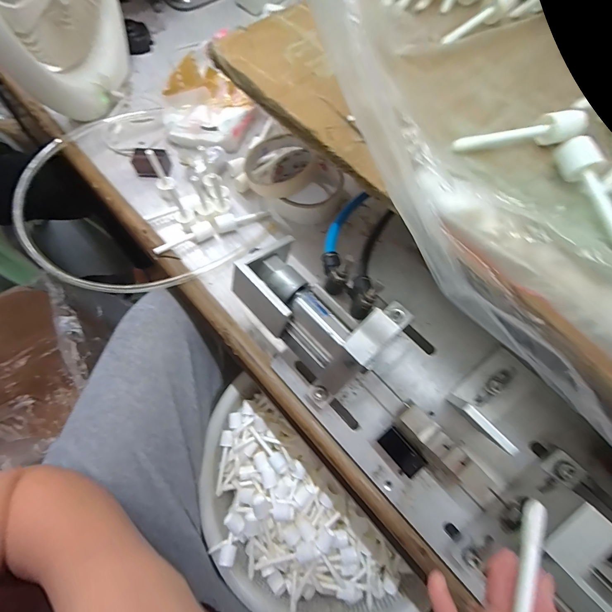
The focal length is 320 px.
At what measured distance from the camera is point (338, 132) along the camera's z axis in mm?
222

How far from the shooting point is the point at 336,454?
27.5 cm

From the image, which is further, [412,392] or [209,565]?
[209,565]

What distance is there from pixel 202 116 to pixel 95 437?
0.383 m

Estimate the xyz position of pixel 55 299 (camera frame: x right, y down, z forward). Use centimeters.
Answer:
(-46.6, -1.2, 59.0)

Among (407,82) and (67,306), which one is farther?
(67,306)

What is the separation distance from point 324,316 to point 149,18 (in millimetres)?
620

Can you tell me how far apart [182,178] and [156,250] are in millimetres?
112

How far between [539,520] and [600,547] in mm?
56

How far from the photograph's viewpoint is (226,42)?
25.8 centimetres

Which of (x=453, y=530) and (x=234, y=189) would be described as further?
(x=234, y=189)

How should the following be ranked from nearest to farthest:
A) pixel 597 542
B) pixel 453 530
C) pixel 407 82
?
1. pixel 597 542
2. pixel 407 82
3. pixel 453 530

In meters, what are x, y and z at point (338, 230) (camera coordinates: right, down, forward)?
(0.027, -0.063, 0.263)

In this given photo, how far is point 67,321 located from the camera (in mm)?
577

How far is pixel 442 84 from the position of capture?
0.770ft

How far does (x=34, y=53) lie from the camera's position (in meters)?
0.343

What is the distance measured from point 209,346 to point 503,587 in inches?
15.42

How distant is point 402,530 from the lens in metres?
0.252

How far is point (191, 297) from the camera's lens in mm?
329

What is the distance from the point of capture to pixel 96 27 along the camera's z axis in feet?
1.334

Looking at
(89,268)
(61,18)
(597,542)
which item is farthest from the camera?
(89,268)

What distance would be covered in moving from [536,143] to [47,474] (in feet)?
1.458

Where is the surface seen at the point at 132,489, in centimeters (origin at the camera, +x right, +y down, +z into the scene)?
(-18.6, 19.7, 34.1)
